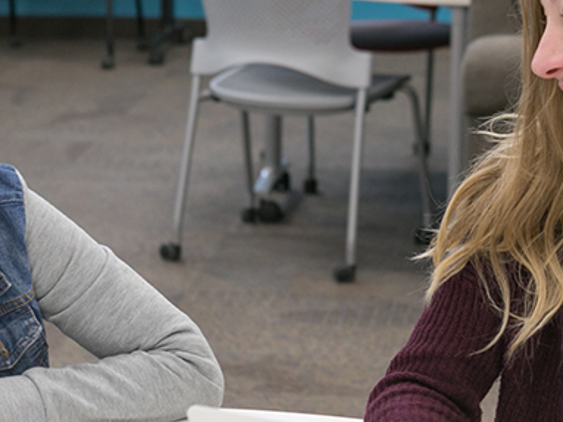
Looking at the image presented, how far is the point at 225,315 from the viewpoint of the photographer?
327 centimetres

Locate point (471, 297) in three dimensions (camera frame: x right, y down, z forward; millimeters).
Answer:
(175, 80, 1289)

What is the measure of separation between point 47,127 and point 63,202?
99 centimetres

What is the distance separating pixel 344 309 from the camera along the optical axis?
10.9ft

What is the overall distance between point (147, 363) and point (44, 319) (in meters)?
0.14

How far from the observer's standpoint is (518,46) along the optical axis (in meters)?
3.03

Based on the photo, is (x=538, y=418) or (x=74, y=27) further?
(x=74, y=27)

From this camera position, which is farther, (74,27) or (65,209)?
(74,27)

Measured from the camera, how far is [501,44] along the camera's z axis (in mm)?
3105

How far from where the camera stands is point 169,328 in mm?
1448

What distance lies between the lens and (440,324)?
4.24 ft

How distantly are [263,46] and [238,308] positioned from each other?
0.68 metres

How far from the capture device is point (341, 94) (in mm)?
3527

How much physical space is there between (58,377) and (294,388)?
1.52 metres

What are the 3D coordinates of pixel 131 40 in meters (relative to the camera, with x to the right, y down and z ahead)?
(-0.73, -0.83, 6.86)

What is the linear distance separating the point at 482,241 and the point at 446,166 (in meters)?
3.32

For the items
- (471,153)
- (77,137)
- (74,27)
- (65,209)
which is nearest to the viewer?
(471,153)

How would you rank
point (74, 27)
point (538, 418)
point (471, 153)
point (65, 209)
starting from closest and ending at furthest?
point (538, 418), point (471, 153), point (65, 209), point (74, 27)

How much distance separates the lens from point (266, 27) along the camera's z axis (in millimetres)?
3509

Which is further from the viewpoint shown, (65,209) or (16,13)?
(16,13)

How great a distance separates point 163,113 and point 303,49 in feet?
6.18

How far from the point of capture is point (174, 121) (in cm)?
519

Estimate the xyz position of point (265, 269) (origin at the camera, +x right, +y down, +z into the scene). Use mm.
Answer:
(-40, 149, 3595)
